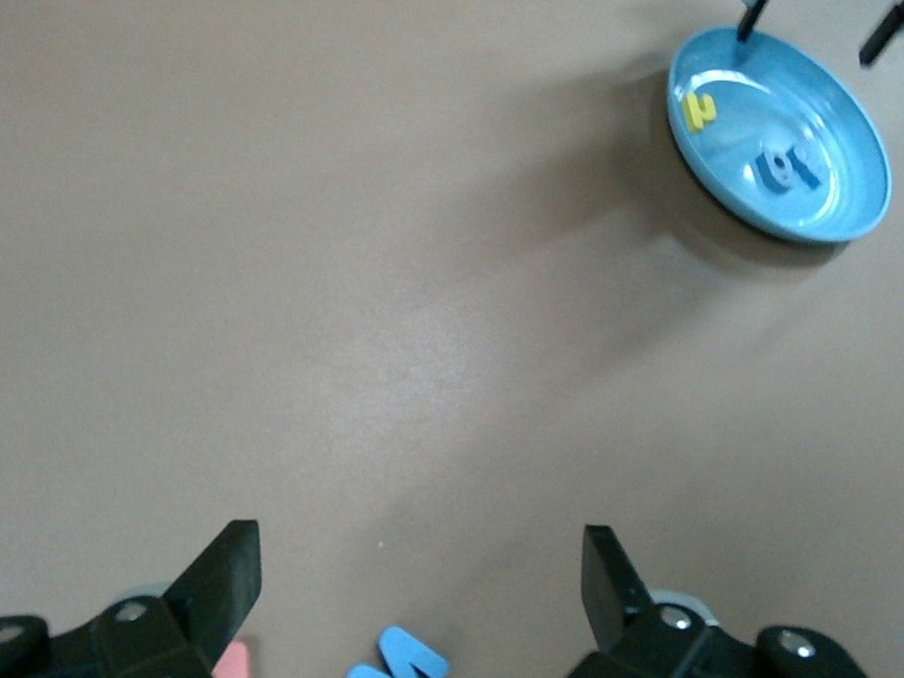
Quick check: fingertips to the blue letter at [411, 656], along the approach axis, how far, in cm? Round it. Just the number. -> 6
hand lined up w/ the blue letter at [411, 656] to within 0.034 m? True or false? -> false
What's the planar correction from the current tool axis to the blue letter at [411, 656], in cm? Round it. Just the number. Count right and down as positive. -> (-1, 8)
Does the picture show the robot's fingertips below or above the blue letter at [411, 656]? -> above
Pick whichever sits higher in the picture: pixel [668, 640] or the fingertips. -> the fingertips
